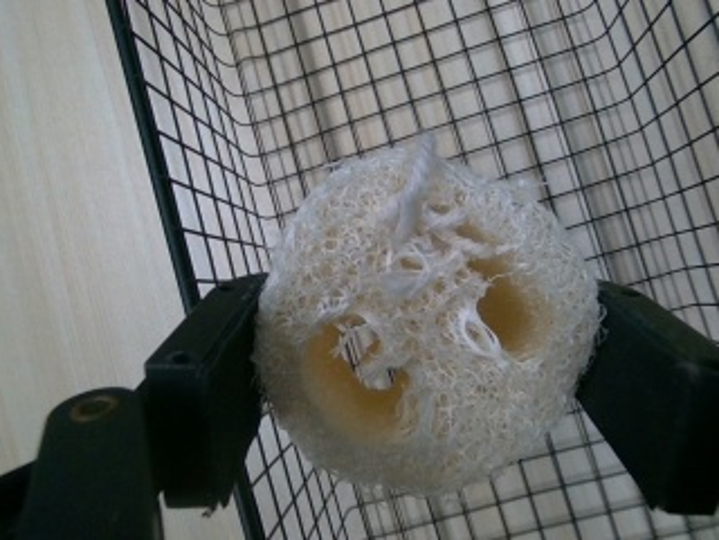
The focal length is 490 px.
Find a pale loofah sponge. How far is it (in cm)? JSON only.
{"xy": [428, 320], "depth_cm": 7.0}
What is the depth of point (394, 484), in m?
0.076
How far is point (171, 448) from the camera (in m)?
0.069
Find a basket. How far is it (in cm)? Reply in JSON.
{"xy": [625, 100], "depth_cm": 18.1}
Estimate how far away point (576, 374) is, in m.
0.075
